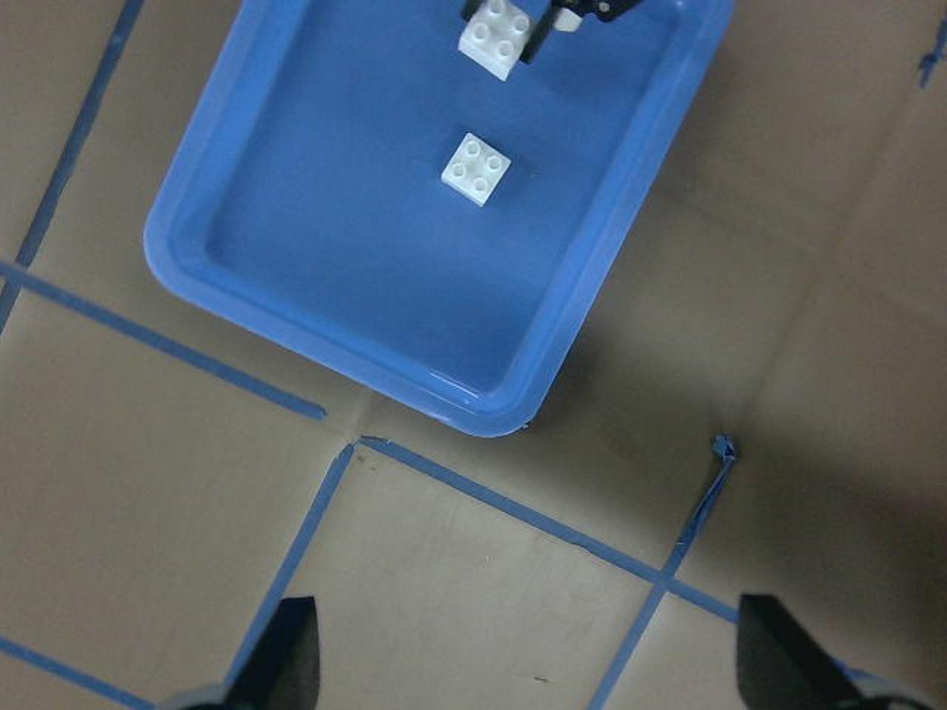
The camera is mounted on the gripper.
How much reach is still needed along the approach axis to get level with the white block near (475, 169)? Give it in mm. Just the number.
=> 286
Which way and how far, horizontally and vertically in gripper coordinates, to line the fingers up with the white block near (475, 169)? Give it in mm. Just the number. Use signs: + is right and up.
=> (-16, 144)
